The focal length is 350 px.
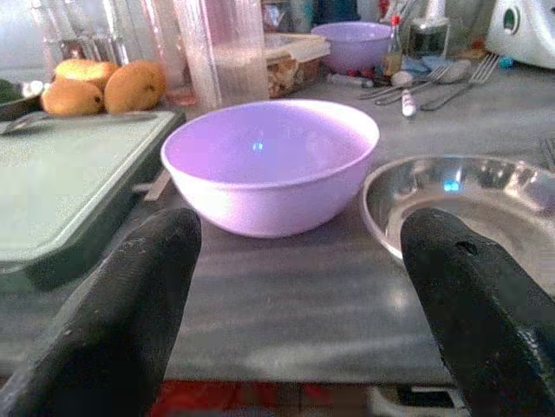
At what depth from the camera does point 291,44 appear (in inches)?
18.25

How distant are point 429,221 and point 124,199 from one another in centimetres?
24.9

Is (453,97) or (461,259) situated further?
(453,97)

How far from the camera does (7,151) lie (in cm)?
37.2

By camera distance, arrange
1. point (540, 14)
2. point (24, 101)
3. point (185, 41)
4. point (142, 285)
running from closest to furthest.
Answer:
point (142, 285) < point (185, 41) < point (540, 14) < point (24, 101)

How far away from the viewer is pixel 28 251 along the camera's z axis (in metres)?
0.215

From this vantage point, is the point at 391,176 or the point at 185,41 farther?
the point at 185,41

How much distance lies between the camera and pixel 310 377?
6.50 inches

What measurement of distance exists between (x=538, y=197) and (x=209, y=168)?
0.222m

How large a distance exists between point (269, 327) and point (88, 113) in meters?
0.412

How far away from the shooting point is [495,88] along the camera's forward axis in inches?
18.45

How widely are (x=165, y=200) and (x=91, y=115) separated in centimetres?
25.7

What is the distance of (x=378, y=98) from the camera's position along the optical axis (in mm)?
466

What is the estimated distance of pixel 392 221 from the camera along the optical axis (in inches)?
9.07

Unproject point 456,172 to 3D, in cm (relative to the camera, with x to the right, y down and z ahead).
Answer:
(12.5, -2.6, 25.1)

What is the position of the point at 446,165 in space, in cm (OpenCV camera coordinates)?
(11.9, -3.1, 25.2)

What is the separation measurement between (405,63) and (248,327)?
54.0 cm

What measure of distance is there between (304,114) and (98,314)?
0.247 metres

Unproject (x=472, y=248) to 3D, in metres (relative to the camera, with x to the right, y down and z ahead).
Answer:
(0.041, 0.009, 0.076)

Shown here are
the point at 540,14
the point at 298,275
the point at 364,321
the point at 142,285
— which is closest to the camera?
the point at 142,285

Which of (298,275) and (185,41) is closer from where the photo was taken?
(298,275)

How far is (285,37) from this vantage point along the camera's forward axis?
527 mm

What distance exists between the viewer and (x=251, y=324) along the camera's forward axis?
184 mm
